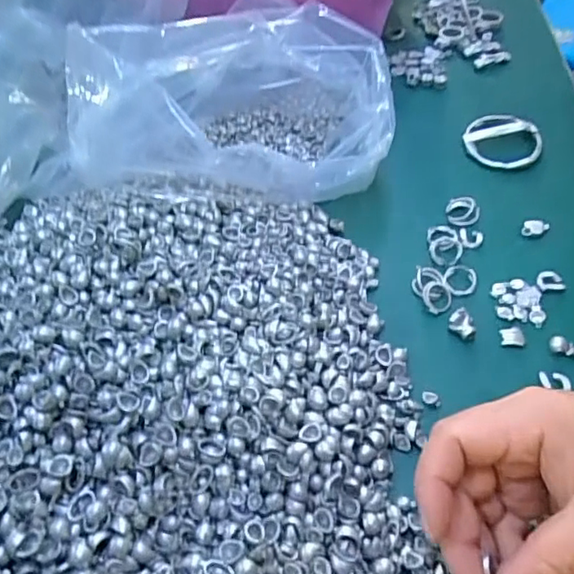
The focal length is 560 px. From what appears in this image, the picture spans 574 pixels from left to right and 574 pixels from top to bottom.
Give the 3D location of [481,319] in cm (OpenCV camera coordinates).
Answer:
(12.4, 2.0, 36.5)

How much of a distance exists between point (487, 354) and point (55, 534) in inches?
10.16

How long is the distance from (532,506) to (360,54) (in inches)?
12.71

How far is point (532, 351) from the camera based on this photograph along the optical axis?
1.136 feet

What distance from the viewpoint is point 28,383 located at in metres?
0.282

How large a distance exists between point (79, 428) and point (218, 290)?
0.369 feet

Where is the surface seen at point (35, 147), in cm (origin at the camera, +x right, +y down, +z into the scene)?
(-21.7, -12.0, 47.2)

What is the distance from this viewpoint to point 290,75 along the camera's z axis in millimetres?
473

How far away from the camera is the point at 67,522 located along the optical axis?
0.261 m

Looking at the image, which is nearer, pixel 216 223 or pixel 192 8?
pixel 216 223

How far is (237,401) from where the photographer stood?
11.85 inches

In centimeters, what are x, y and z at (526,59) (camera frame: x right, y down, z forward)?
(22.4, -21.4, 53.2)

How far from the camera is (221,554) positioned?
0.269m

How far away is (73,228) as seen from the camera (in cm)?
35.4

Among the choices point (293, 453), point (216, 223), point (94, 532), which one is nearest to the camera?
point (94, 532)

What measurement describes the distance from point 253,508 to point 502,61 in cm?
45.9

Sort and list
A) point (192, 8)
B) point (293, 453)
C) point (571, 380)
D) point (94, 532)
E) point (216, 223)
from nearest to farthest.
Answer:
point (94, 532)
point (293, 453)
point (571, 380)
point (216, 223)
point (192, 8)

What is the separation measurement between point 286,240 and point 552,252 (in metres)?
0.181

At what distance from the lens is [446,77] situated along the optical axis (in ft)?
1.704

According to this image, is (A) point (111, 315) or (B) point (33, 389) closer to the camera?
(B) point (33, 389)

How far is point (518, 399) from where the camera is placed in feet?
0.770

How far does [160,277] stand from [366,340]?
13.5 cm
